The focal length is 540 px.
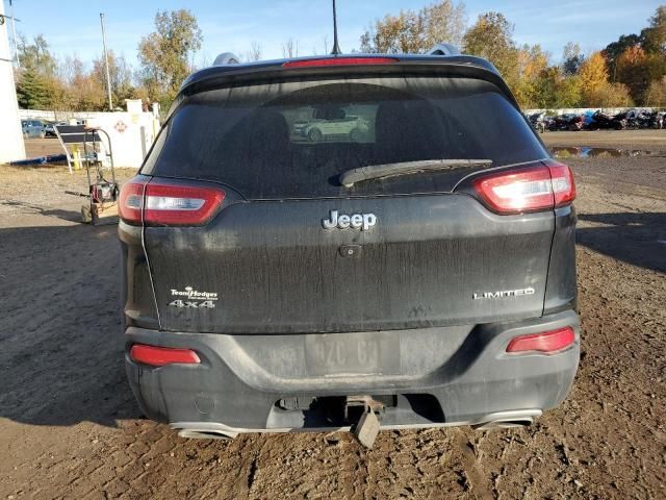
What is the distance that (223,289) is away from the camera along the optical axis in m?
2.21

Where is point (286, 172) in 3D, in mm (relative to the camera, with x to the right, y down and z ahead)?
(-190, -318, 2225)

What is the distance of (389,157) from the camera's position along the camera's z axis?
88.0 inches

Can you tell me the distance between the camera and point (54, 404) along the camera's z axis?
11.7 ft

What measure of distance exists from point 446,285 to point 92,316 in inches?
160

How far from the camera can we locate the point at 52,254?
25.4 ft

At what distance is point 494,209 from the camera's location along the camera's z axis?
7.09 feet

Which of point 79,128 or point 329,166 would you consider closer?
point 329,166

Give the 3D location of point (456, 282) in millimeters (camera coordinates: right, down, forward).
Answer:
(497, 132, 2188)

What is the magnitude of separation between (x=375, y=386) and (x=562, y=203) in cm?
109

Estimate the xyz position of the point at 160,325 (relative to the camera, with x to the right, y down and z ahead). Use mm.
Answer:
(-721, 316, 2271)

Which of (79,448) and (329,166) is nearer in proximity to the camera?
(329,166)

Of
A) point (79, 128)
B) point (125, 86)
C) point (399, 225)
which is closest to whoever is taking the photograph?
point (399, 225)

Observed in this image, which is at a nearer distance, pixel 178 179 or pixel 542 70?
pixel 178 179

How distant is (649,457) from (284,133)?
247cm

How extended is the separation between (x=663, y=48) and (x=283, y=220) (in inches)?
3775

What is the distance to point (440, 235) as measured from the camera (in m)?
2.14

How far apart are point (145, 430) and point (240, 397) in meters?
1.32

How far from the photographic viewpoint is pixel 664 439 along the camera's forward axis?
2961 mm

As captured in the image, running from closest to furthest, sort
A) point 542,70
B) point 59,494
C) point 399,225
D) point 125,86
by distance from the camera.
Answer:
1. point 399,225
2. point 59,494
3. point 125,86
4. point 542,70

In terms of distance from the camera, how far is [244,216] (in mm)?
2160

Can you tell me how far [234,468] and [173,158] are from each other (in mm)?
1636

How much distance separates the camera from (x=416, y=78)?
238 cm
